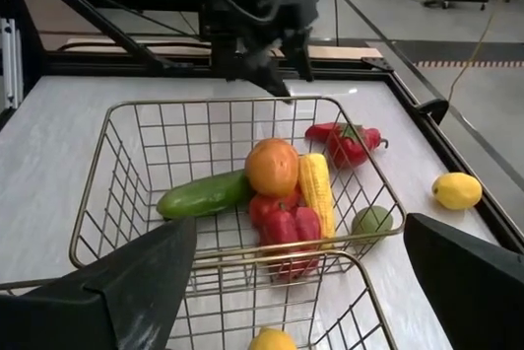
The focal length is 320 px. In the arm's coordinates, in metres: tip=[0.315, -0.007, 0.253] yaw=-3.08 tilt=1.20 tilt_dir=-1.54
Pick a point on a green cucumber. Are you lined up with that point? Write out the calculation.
Green cucumber: pixel (203, 195)
Going straight down, the gripper lands: below the image
Offset right in the image ≈ -0.078 m
Offset up in the image ≈ 0.203 m
Image right, in the arm's axes = (cos(yaw), sin(yaw)) = (cos(-3.08), sin(-3.08)) = (-0.998, -0.062)
Image up, in the arm's axes = (-sin(yaw), cos(yaw)) = (0.062, -0.998)
Move = offset right * image right + offset up * image up = -0.078 * (-0.998, -0.062) + 0.203 * (0.062, -0.998) = (0.090, -0.198) m
Goal = tip + move = (0.315, -0.007) + (0.090, -0.198) = (0.405, -0.205) m
Length of the move = sqrt(0.090^2 + (-0.198)^2) = 0.217 m
Lined up (within 0.02 m)? 0.217 >= 0.02, so no
